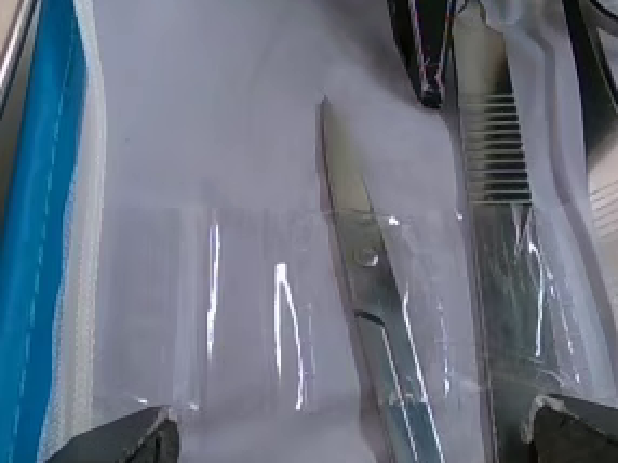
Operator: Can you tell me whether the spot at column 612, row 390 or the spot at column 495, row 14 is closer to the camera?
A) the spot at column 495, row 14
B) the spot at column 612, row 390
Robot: B) the spot at column 612, row 390
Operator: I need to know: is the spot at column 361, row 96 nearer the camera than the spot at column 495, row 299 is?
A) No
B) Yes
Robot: A) No
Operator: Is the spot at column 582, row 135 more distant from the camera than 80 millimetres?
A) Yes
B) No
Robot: A) Yes
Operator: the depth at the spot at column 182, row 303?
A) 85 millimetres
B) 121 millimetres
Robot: B) 121 millimetres
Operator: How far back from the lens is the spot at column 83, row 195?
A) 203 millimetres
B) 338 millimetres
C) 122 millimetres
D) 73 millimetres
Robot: C) 122 millimetres
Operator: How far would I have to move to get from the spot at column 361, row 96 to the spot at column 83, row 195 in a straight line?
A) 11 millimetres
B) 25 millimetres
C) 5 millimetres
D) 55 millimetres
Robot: D) 55 millimetres
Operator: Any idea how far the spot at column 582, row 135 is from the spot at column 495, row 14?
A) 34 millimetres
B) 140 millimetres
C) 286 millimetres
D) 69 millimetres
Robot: A) 34 millimetres
